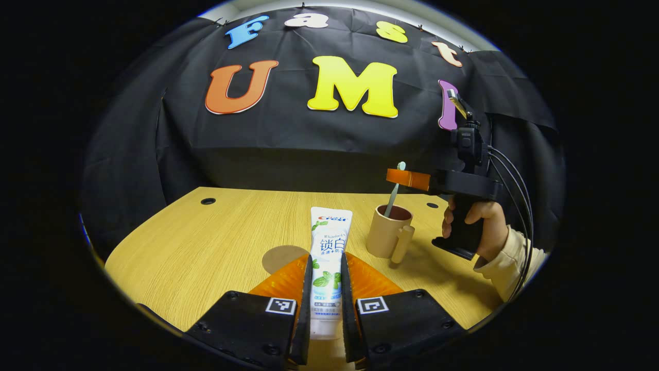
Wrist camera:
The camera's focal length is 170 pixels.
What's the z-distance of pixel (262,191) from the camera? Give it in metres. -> Close to 0.556 metres.
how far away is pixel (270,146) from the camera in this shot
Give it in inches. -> I'd estimate 20.0 inches.
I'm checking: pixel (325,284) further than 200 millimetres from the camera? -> no
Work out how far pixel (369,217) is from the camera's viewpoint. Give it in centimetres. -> About 43.6 centimetres from the camera.
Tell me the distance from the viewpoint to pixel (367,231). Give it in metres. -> Close to 0.368 metres.
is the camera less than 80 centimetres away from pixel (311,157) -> yes
